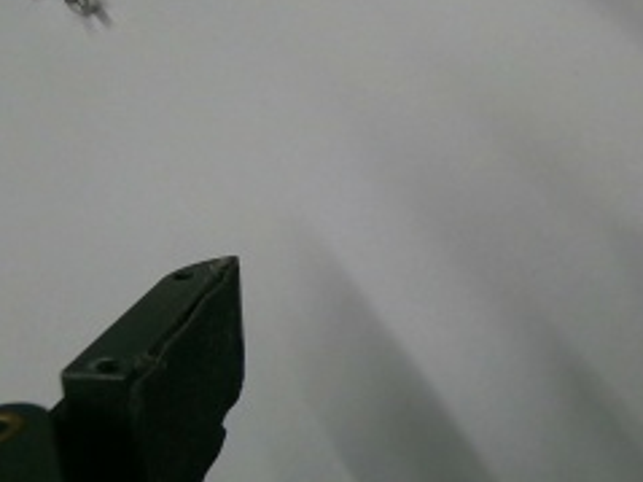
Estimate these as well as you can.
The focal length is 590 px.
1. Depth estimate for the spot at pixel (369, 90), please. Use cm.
It's roughly 16.0 centimetres from the lens.
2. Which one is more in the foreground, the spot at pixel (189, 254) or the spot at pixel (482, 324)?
The spot at pixel (482, 324).
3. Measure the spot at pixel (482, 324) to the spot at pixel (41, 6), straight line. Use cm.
Close to 18.1 centimetres.
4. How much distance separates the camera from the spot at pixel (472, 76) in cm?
It's about 15.4 centimetres away.
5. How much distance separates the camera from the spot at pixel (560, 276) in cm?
12.6 centimetres, roughly.
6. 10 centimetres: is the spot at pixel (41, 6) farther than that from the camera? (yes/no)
yes
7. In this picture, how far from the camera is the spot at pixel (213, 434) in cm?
8.3 centimetres, roughly.
